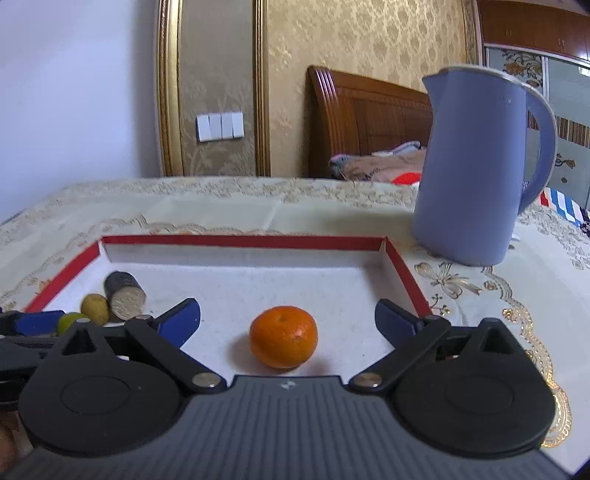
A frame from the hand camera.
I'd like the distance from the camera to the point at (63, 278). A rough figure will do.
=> 20 cm
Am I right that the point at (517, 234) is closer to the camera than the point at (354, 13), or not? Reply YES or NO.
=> YES
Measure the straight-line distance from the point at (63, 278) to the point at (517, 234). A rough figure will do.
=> 63 cm
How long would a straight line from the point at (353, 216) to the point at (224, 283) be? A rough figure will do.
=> 23 cm
